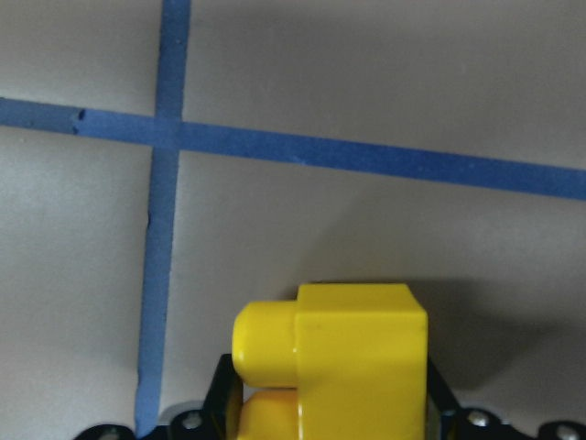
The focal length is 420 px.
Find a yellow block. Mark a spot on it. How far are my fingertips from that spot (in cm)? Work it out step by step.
Where the fingertips would meet: at (328, 374), depth ≈ 16.0 cm
Yellow block: at (339, 361), depth ≈ 11.9 cm
Ahead = object depth − fingertip depth = 11.9 − 16.0 = -4.1 cm
Right of the fingertips ≈ 0.0 cm
Down from the fingertips ≈ -1.8 cm
Straight-line distance = √(ahead² + right² + down²) = √((-4.1)² + 0.0² + (-1.8)²) = 4.5 cm
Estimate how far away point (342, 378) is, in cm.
11.9
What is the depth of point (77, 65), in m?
0.15
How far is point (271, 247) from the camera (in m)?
0.15
